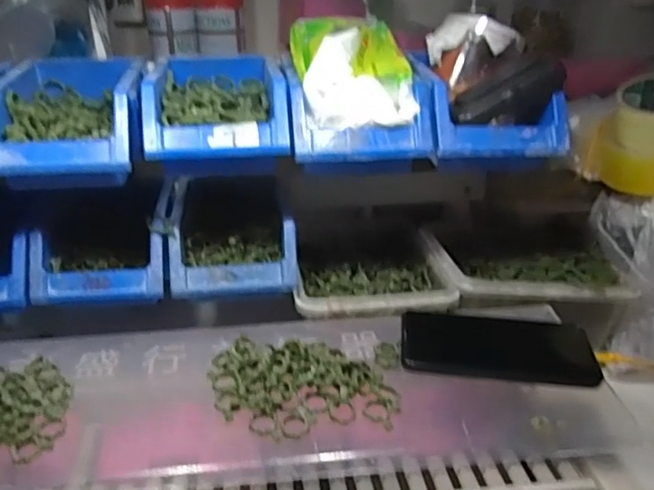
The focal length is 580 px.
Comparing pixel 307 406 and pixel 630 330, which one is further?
pixel 630 330

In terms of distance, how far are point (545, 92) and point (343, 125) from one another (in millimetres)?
186

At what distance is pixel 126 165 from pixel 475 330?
47.8 centimetres

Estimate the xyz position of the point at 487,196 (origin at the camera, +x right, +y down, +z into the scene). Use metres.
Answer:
(0.196, -0.059, 0.721)

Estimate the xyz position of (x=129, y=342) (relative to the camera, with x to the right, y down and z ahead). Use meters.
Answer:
(-0.179, 0.088, 0.514)

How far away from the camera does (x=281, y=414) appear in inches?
17.19

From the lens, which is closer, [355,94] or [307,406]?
[307,406]

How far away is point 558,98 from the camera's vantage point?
0.537 metres

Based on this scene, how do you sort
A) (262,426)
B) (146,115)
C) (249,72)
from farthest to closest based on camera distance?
(249,72) → (146,115) → (262,426)

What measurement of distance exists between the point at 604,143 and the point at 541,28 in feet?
1.010

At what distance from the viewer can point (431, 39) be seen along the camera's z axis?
58.1 cm

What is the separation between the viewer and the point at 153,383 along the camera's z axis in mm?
491

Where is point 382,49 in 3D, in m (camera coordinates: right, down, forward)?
(0.055, -0.195, 0.589)

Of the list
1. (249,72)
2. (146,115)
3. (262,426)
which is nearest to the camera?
(262,426)

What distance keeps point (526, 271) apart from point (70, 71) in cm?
53.6

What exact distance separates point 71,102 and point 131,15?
0.302m

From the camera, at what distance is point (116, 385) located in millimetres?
487

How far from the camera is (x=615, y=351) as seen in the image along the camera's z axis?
24.95 inches

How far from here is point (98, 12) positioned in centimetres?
59.9

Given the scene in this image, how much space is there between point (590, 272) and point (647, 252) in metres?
0.056

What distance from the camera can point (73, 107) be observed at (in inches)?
21.18

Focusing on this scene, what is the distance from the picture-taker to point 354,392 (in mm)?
454

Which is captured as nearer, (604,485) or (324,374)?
(324,374)
